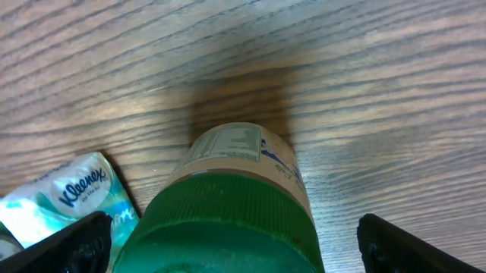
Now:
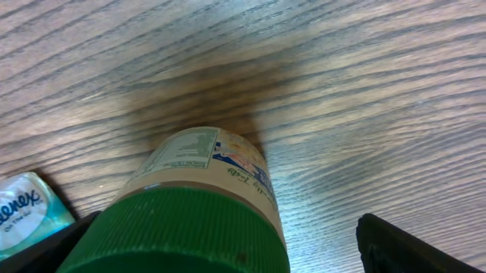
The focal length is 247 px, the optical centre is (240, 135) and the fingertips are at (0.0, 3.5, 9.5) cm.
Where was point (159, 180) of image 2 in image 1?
[220, 166]
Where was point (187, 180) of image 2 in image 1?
[244, 170]
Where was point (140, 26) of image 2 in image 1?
[207, 28]
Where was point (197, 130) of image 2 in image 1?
[243, 126]
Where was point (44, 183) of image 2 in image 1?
[108, 163]
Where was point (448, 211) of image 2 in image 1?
out of view
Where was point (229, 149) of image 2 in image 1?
[273, 147]
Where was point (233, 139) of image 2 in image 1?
[274, 138]
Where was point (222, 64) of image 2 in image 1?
[279, 67]
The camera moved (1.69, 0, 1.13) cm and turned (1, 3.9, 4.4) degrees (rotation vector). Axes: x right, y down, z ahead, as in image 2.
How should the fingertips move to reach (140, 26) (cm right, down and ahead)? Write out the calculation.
Same point in image 1: (207, 28)
Lens distortion: small
With the camera's turn undone = (207, 28) rotated by (-1, -3.9, -4.4) degrees = (182, 35)
Parallax in x = 182 - 140 = 42 px
Pixels from centre = 182 - 240 = -58 px
Depth = (focal length * move right - pixels from centre * move ahead) / parallax = (247 * 1.69 - (-58) * 1.13) / 42 = (417.43 - (-65.54)) / 42 = 482.97 / 42 = 11.5 cm
Right of the camera = (x - centre x) * depth / focal length = (140 - 240) * 11.5 / 247 = -4.7 cm
Down from the camera = (y - centre y) * depth / focal length = (26 - 135) * 11.5 / 247 = -5.1 cm
From the fingertips = (right, down, depth) - fingertips = (-4.7, -5.1, 11.5) - (0.0, 3.5, 9.5) = (-4.7, -8.6, 2.0) cm
Between the fingers? no
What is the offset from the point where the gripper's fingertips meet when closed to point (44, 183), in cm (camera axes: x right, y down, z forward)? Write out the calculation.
Same point in image 1: (108, 163)
Lens distortion: small
With the camera's turn undone = (108, 163) rotated by (-1, -3.9, -4.4) degrees = (88, 180)
Parallax in x = 88 - 44 = 44 px
Pixels from centre = 88 - 240 = -152 px
Depth = (focal length * move right - pixels from centre * move ahead) / parallax = (247 * 1.69 - (-152) * 1.13) / 44 = (417.43 - (-171.76)) / 44 = 589.19 / 44 = 13.4 cm
Right of the camera ~ -10.8 cm
Down from the camera ~ 2.7 cm
From the fingertips = (right, down, depth) - fingertips = (-10.8, 2.7, 13.4) - (0.0, 3.5, 9.5) = (-10.8, -0.8, 3.9) cm
Between the fingers? no
